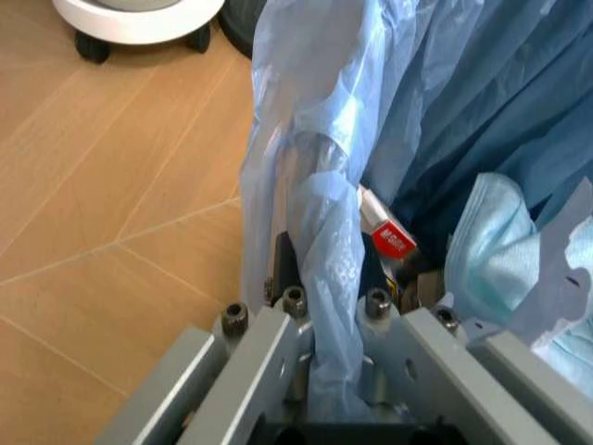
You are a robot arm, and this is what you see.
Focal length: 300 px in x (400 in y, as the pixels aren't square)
### depth of the spot at <50, 358>
Measure in cm.
42.4

### I'd like to know which is nearer the camera: the spot at <189, 111> or the spot at <56, 413>.
spot at <56, 413>

### So how far is the spot at <189, 111> from the spot at <56, 413>, in cm?
45.7

### Out of the spot at <33, 190> and the spot at <174, 86>, which is closer in?
spot at <33, 190>

